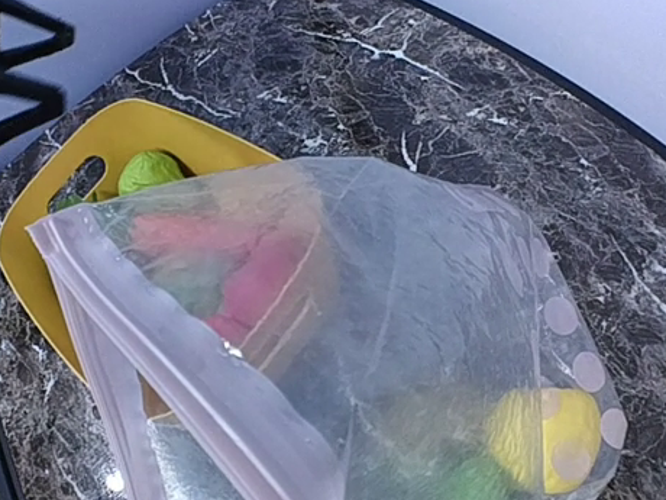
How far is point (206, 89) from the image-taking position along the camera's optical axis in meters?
0.615

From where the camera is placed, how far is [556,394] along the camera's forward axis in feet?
0.671

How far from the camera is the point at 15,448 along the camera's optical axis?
0.417 metres

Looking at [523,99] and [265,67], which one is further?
[265,67]

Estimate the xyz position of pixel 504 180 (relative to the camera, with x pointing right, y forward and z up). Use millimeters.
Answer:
(157, 436, 65)

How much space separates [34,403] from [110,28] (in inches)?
22.52

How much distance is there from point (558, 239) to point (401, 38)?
1.068 ft

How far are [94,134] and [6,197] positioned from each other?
1.000 feet

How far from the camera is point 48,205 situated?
44.5 centimetres

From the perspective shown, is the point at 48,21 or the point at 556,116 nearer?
the point at 48,21

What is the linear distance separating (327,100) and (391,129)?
91 millimetres

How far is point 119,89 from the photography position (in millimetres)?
680

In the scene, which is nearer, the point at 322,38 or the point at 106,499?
the point at 106,499

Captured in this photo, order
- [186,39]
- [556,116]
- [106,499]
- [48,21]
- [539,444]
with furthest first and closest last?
[186,39] > [556,116] > [106,499] > [48,21] > [539,444]

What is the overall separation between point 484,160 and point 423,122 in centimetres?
7.9

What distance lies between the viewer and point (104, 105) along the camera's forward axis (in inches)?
26.38

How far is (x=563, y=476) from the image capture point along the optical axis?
0.608 feet

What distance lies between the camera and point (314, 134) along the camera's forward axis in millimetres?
520

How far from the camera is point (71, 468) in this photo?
0.393 metres

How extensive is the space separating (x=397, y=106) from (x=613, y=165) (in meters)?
0.230

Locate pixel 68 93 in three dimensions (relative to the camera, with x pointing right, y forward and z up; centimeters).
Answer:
(-42.9, 70.5, 25.9)

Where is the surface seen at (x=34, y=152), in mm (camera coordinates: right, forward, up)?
(-463, 667, 155)

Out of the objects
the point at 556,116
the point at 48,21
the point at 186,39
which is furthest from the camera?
the point at 186,39
